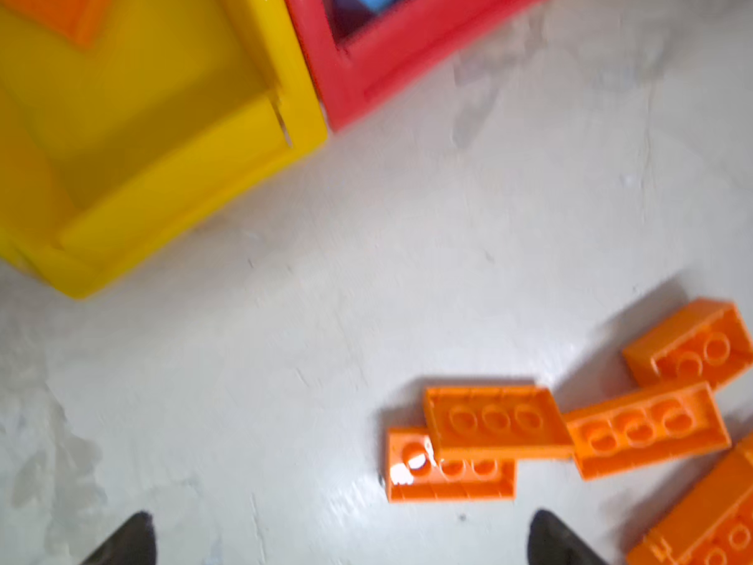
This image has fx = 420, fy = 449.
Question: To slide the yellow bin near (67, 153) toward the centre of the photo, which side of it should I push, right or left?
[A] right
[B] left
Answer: B

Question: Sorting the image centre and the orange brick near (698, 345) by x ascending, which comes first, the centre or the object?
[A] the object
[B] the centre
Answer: B

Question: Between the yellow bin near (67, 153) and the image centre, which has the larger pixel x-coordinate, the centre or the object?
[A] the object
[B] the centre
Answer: B

